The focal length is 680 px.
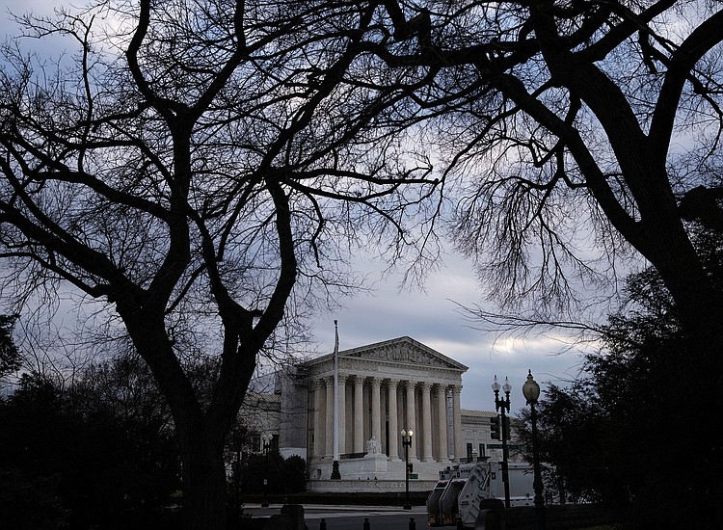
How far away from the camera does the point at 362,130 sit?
811 cm

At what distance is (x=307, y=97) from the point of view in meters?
8.45

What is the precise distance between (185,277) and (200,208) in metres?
4.16

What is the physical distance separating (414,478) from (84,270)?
64.4 metres

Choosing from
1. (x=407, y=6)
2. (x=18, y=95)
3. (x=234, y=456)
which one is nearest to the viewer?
(x=407, y=6)

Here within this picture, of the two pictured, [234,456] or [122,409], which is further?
[234,456]

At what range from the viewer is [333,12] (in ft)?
25.5

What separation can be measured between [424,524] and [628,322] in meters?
26.7

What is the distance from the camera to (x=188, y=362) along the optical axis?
23.4 metres

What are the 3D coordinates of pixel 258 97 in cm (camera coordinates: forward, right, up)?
(801, -121, 197)

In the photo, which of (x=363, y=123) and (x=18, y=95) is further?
(x=18, y=95)

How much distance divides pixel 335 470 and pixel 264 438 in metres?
14.2

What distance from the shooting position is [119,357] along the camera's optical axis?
832 inches

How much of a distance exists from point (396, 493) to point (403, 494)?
1.14 m

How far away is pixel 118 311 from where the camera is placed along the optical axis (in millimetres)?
11836

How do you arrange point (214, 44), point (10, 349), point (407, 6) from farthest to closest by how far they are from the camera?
point (10, 349) > point (214, 44) > point (407, 6)

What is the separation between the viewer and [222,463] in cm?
1158

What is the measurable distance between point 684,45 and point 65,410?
16.9 metres

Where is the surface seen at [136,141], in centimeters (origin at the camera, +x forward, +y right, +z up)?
(970, -321, 176)

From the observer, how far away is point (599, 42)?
8.29 m

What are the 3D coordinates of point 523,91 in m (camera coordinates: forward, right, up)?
(8.78, 2.10, 2.24)

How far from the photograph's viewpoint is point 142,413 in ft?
77.5

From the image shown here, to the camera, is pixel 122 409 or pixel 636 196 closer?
pixel 636 196
